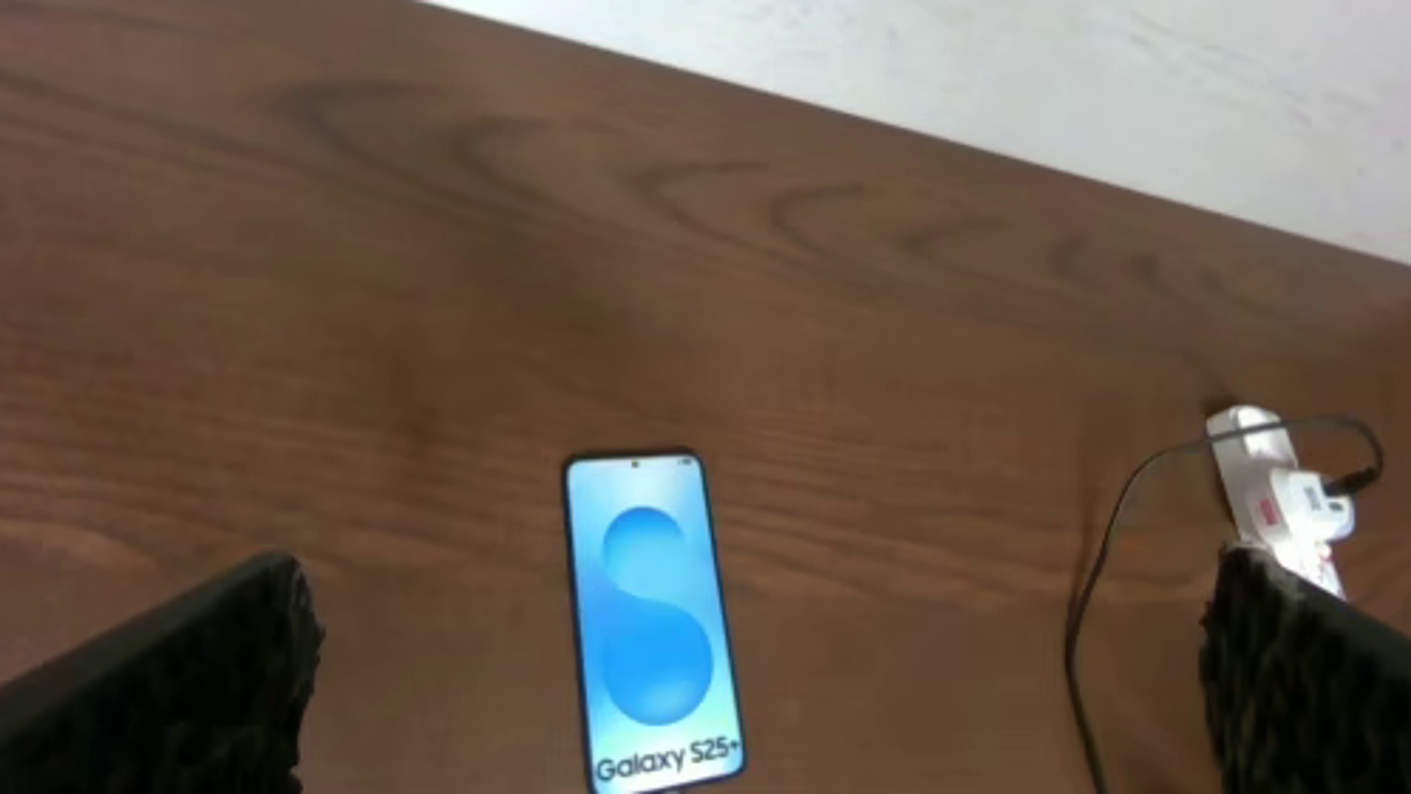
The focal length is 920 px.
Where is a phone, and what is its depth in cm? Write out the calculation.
Position in the image: (658, 676)
Opposite edges: (577, 626), (724, 614)
Size in pixels = √((724 - 577)² + (626 - 614)²) = 147 px
Physical size ≈ 7.2 cm
Depth = focal length × physical size / size in pixels = 920 × 7.2 / 147 = 45.1 cm
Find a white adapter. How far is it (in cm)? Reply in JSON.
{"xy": [1293, 520], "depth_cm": 60.0}
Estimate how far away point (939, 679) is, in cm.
50.3
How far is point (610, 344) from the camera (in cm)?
51.7
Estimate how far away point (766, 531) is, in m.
0.50
